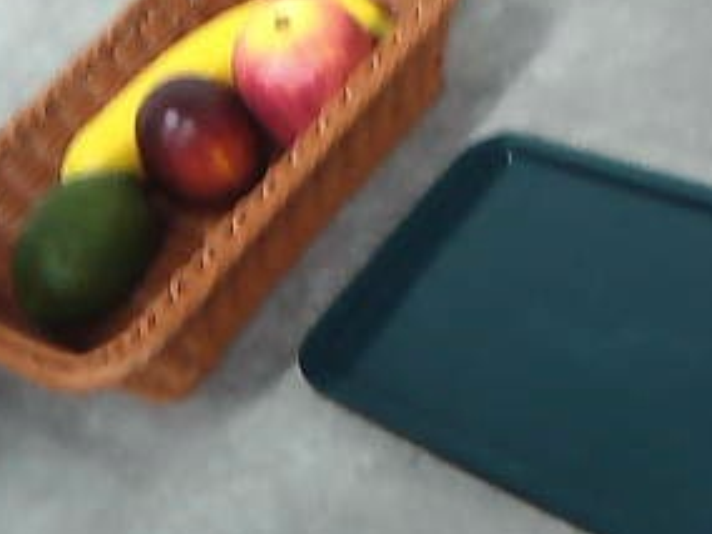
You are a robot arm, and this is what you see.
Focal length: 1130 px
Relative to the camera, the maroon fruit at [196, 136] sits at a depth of 53.2 cm.
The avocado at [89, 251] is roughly 7.5 cm across.
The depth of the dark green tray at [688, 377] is 43.3 cm.
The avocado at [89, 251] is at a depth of 51.0 cm.
